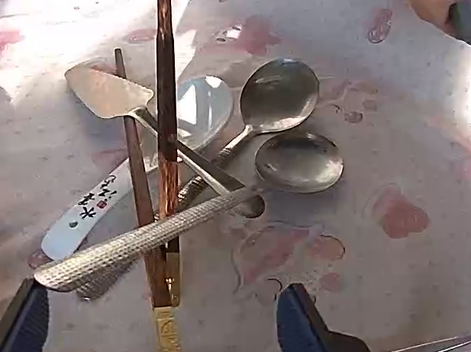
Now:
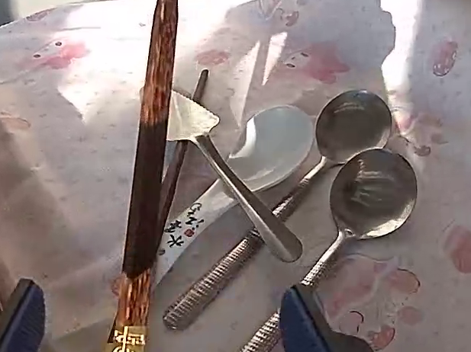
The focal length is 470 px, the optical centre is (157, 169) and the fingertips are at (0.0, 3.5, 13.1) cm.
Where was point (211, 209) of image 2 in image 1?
[125, 181]
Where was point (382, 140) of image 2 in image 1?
[307, 108]
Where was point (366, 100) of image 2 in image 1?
[291, 69]
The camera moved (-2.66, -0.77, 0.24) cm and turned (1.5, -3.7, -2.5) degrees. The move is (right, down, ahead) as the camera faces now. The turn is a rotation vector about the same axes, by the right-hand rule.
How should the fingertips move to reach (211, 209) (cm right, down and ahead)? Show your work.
Match in image 1: (125, 181)
Lens distortion: small
Corrected for the turn = (125, 181) rotated by (-1.5, 3.7, 2.5) degrees = (155, 193)
Parallax in x = 155 - 211 = -56 px
Pixels from centre = 155 - 157 = -2 px
Depth = (focal length · move right - pixels from centre · move ahead) / parallax = (470 · (-2.66) - (-2) · 0.24) / (-56) = (-1250.2 - (-0.48)) / (-56) = -1249.72 / (-56) = 22.3 cm
Right of the camera = (x - centre x) · depth / focal length = (211 - 157) · 22.3 / 470 = 2.6 cm
Down from the camera = (y - centre y) · depth / focal length = (209 - 169) · 22.3 / 470 = 1.9 cm
From the fingertips = (right, down, depth) - fingertips = (2.6, 1.9, 22.3) - (0.0, 3.5, 13.1) = (2.6, -1.6, 9.2) cm
Would closing now pinch that exact spot? no
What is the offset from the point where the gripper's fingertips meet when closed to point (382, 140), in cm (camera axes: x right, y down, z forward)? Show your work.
Match in image 1: (307, 108)
Lens distortion: too large to triangulate
Depth by eye ≈ 25.2 cm
Right of the camera ≈ 13.1 cm
Down from the camera ≈ -1.7 cm
From the fingertips = (right, down, depth) - fingertips = (13.1, -1.7, 25.2) - (0.0, 3.5, 13.1) = (13.1, -5.2, 12.1) cm
Would closing now pinch that exact spot? no
